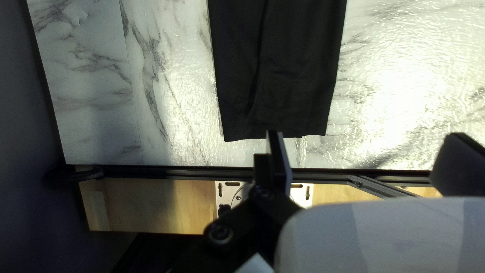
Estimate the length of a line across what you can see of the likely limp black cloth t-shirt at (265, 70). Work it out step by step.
Physical size ≈ 19.6 cm
Edges: (215, 70), (336, 70)
Apparent size = 336 - 215 = 121 px
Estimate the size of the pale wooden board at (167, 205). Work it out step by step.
Physical size ≈ 28.1 cm
Edges: (84, 203), (215, 207)
Apparent size = sqrt((215 - 84)^2 + (207 - 203)^2) = 131 px
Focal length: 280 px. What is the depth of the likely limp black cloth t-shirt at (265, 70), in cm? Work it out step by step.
Distance from the camera = focal length * physical size / apparent size = 280 * 19.6 / 121 = 45.4 cm
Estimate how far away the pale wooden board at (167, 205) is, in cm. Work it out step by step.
Distance from the camera = focal length * physical size / apparent size = 280 * 28.1 / 131 = 60.1 cm
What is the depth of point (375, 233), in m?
0.073
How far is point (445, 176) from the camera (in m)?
0.143
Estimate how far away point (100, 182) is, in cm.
56.5
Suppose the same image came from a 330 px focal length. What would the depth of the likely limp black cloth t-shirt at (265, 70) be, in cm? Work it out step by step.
Distance from the camera = focal length * physical size / apparent size = 330 * 19.6 / 121 = 53.5 cm
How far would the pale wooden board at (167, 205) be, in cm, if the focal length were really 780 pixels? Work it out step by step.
Distance from the camera = focal length * physical size / apparent size = 780 * 28.1 / 131 = 167.3 cm
